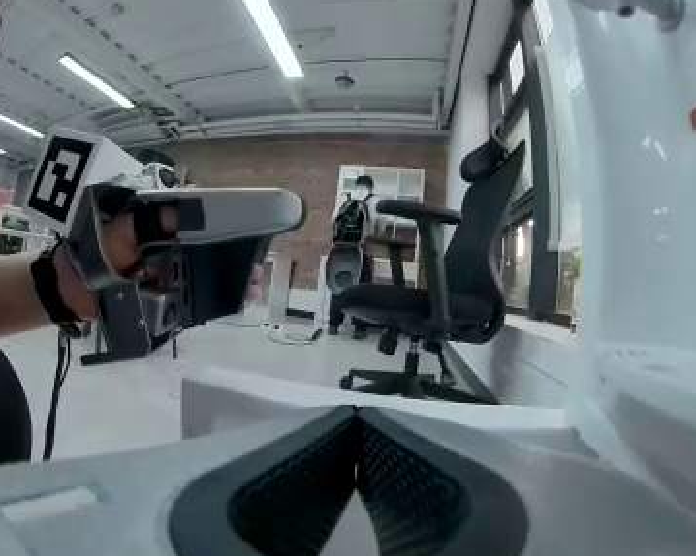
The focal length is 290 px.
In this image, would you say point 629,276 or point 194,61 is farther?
point 194,61

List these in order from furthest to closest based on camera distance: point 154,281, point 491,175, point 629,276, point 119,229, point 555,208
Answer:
point 555,208, point 491,175, point 154,281, point 119,229, point 629,276

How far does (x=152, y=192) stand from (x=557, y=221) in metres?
1.65

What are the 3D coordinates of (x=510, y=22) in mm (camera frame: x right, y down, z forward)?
(1184, -1886, 1533)

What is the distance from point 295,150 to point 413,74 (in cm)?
184.9

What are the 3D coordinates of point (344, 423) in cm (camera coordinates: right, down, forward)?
(-0.2, 5.0, 9.5)

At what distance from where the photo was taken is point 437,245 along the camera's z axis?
779mm

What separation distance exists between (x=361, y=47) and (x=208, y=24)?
62.92 inches

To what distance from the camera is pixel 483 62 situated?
6.858 ft

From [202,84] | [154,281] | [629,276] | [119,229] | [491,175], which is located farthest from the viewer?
[202,84]

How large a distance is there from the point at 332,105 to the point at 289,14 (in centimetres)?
151.0

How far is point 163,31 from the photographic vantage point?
228.5 cm

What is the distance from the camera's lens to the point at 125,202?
15.3 cm

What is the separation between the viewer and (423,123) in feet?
10.40

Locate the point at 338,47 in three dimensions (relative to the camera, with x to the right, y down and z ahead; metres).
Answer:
(-0.124, -2.352, 2.508)

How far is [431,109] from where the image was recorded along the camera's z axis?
3.29 metres

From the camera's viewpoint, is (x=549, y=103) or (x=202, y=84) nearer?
(x=549, y=103)

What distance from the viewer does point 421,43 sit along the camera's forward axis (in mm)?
2269

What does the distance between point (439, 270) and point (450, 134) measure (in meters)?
3.14

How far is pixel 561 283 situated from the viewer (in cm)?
122.4

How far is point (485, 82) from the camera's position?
2.35 m

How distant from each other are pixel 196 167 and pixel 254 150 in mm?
1024

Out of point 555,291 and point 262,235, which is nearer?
point 262,235
